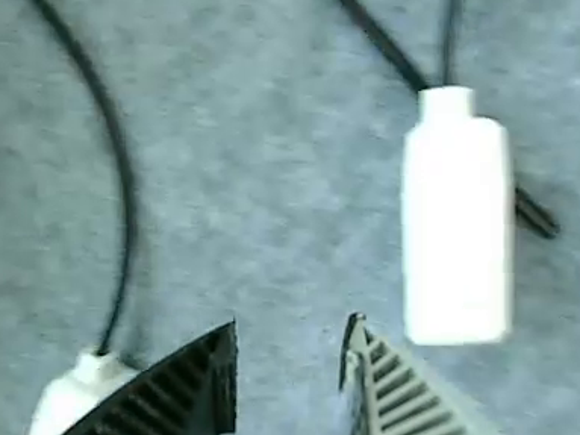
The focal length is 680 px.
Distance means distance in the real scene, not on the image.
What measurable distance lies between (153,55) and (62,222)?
0.202 feet

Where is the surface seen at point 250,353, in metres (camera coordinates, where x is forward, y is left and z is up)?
(0.207, 0.012, -0.042)

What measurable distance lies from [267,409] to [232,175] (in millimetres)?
74

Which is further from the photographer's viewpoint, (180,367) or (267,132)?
(267,132)

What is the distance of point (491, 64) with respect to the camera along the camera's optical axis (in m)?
0.168

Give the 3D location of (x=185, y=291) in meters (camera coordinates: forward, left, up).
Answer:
(0.207, 0.032, -0.023)

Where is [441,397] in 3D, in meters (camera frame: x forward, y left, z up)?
(0.105, -0.023, -0.028)

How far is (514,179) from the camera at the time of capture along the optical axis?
0.173 m

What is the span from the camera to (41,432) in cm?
20.3

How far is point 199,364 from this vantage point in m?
0.120

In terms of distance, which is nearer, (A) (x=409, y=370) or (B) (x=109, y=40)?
(A) (x=409, y=370)

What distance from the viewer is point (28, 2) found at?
0.651ft

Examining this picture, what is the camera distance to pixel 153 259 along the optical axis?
208mm

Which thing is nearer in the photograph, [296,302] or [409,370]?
[409,370]

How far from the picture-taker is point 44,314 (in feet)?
0.738

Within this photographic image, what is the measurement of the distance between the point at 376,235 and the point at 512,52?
5.6cm

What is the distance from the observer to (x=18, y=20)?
0.201m

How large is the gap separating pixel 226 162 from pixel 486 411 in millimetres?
101

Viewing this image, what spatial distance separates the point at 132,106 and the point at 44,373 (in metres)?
0.100

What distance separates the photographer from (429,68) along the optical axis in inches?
6.77
